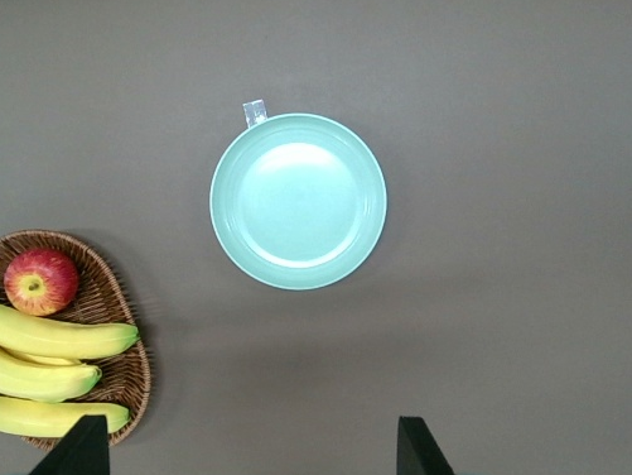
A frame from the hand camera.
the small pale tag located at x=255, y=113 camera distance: 56.1 cm
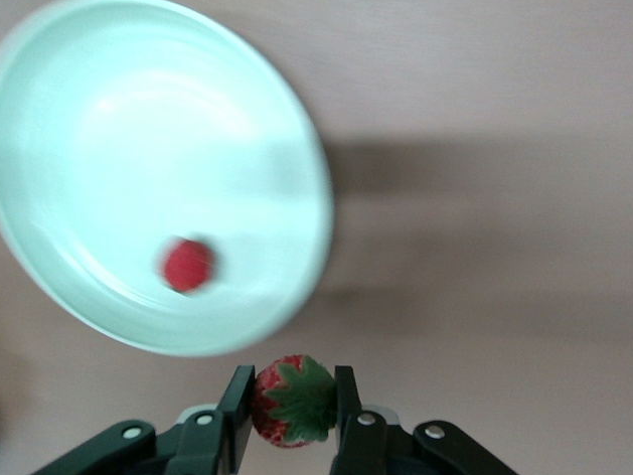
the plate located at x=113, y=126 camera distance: 21.9 cm
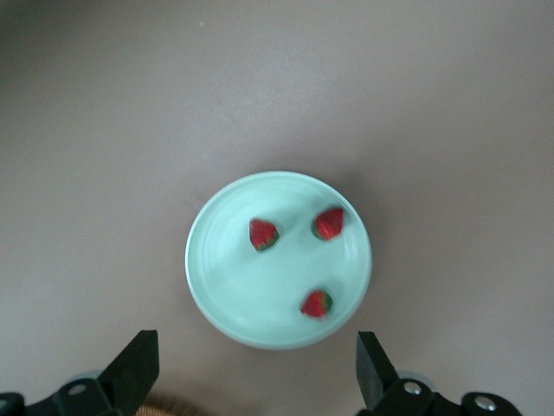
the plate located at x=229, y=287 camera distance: 37.8 cm
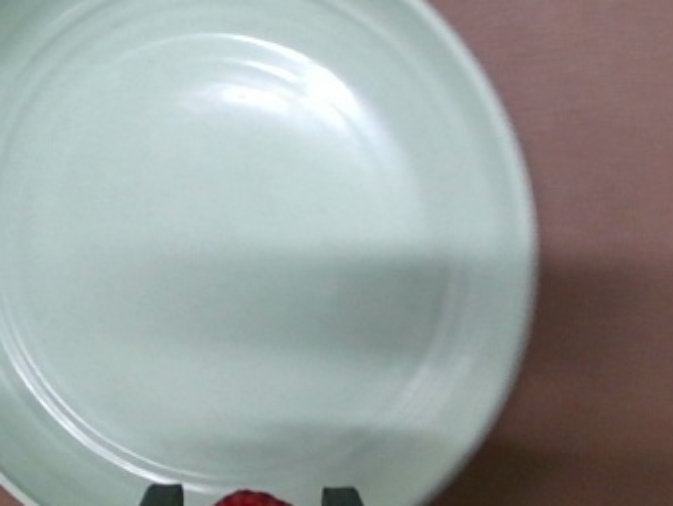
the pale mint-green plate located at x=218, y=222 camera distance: 24.0 cm
